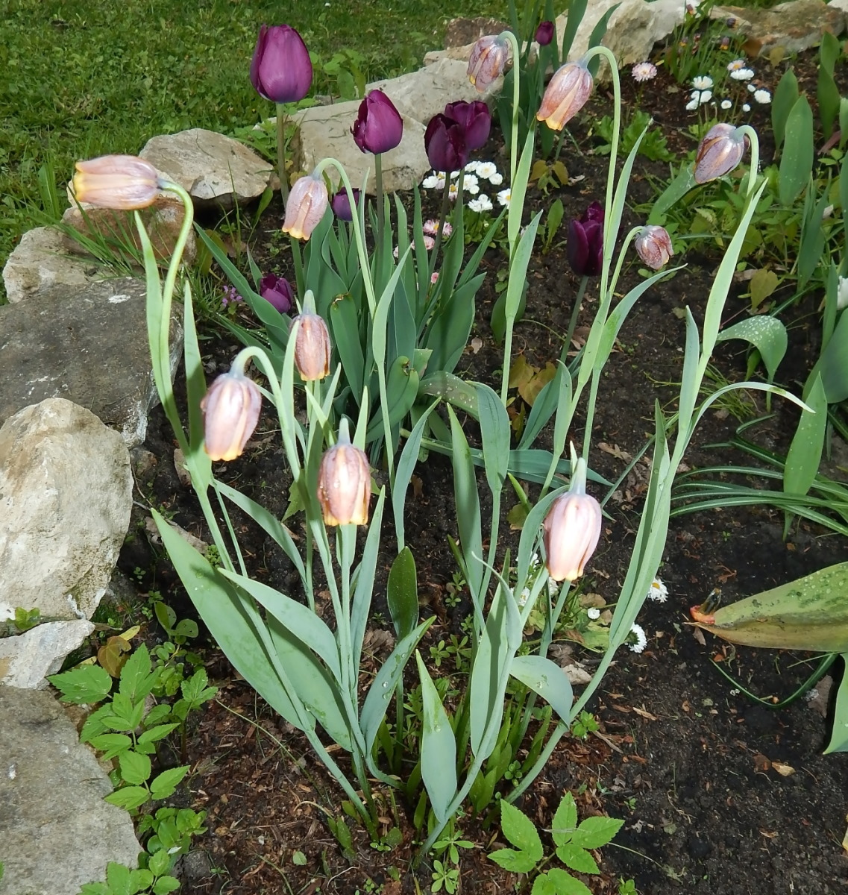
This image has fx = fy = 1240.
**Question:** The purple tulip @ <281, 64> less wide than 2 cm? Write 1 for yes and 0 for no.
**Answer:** 0

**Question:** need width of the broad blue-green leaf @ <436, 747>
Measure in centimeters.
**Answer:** The broad blue-green leaf @ <436, 747>: about 2.1 cm.

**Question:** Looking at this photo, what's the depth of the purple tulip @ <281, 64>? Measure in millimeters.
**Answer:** It's about 985 mm away.

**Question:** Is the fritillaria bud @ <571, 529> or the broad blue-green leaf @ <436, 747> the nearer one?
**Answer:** The fritillaria bud is closest.

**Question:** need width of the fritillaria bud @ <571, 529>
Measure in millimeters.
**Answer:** Maybe 32 mm.

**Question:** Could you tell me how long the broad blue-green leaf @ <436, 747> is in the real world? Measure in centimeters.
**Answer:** Roughly 11.1 cm at its longest.

